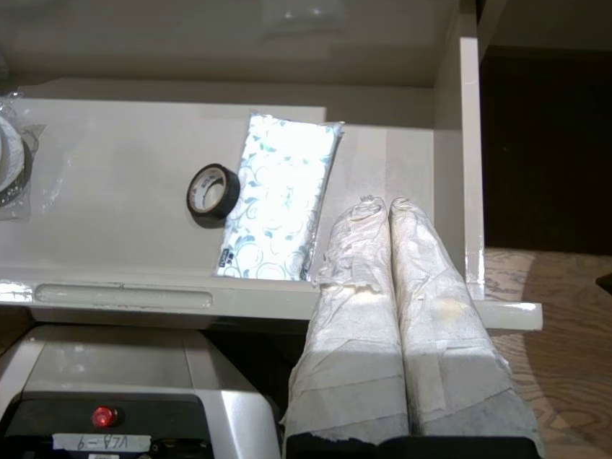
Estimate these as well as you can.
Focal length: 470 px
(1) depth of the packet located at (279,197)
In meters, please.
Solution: about 0.507 meters
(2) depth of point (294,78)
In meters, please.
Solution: about 0.573 meters
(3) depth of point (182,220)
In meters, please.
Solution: about 0.547 meters
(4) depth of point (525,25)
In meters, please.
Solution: about 0.489 meters
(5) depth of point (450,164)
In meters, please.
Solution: about 0.434 meters
